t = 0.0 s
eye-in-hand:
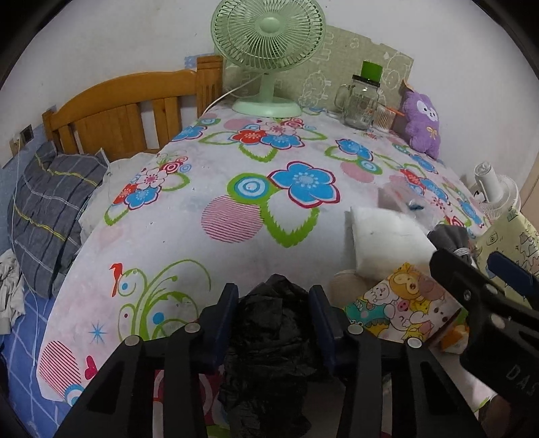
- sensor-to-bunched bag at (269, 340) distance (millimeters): 89
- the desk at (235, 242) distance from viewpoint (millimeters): 167
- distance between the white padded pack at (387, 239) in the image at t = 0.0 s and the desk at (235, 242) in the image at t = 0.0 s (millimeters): 121
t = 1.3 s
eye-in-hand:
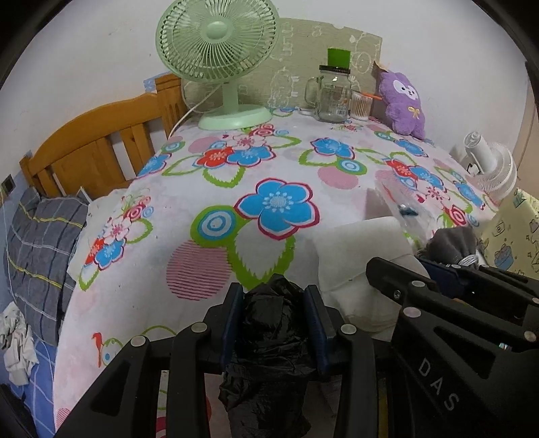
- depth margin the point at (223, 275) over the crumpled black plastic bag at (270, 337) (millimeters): 66
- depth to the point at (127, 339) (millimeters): 113
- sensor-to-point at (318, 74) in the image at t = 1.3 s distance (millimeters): 431
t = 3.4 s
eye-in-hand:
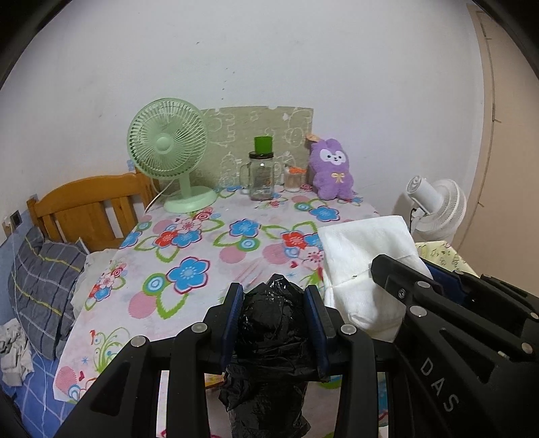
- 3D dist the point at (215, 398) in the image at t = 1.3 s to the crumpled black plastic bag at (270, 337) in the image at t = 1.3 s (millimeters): 62
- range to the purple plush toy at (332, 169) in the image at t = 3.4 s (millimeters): 599
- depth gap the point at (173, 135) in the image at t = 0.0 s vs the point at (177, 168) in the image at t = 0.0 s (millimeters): 347
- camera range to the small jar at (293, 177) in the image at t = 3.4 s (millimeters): 641
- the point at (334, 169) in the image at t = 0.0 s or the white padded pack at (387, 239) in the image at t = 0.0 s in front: white padded pack at (387, 239) in the image at t = 0.0 s
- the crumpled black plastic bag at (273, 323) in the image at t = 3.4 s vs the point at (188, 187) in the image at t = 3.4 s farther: point at (188, 187) in the image at t = 3.4 s
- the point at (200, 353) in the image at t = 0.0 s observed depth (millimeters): 65
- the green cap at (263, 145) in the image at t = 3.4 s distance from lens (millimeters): 533
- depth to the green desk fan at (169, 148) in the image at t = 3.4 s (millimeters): 413
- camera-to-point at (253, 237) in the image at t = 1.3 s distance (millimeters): 182
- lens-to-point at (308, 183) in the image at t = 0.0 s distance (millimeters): 233
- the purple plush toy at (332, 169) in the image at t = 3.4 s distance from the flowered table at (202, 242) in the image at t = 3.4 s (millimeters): 436
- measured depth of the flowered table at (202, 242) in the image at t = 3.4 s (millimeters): 433
